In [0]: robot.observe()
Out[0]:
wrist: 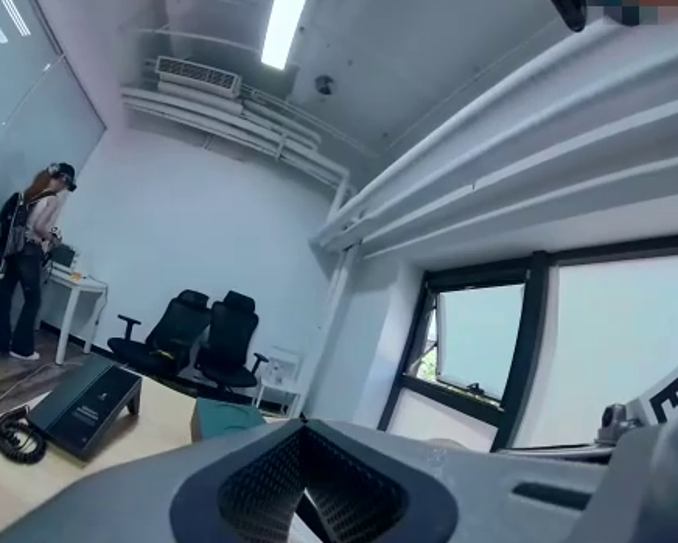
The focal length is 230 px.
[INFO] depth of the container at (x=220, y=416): 0.38 metres
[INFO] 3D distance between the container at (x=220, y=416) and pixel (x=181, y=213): 2.52 metres
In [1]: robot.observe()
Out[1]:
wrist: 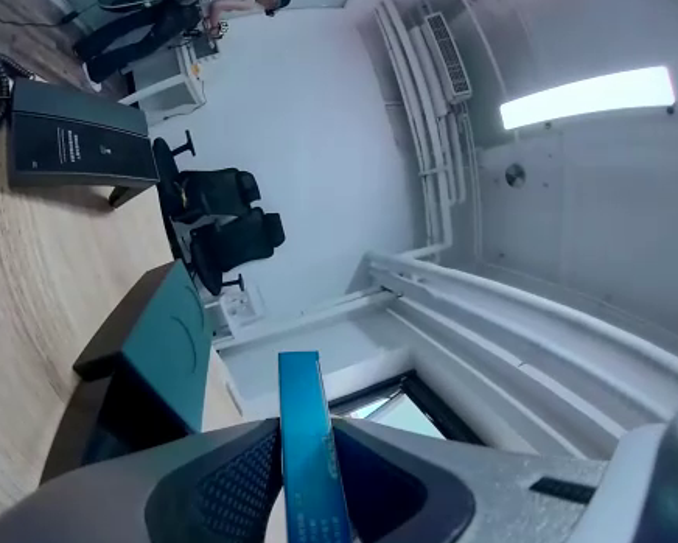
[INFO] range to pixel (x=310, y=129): 2.27 metres
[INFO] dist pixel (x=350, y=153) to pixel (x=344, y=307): 1.63 metres
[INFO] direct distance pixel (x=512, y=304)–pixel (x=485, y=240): 1.77 metres
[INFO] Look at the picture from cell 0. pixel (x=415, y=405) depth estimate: 1.54 metres
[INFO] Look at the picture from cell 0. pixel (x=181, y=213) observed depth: 2.21 metres
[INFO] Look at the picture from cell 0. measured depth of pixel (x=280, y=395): 2.34 metres
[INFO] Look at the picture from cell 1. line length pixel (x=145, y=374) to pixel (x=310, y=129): 2.62 metres
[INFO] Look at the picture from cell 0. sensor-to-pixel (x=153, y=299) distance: 1.95 metres
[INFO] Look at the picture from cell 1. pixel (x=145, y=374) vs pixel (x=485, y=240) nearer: pixel (x=145, y=374)
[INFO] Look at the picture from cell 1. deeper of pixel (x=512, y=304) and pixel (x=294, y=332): pixel (x=294, y=332)
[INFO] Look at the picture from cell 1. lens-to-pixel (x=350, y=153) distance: 2.46 metres
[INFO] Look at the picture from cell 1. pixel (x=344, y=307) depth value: 2.22 metres
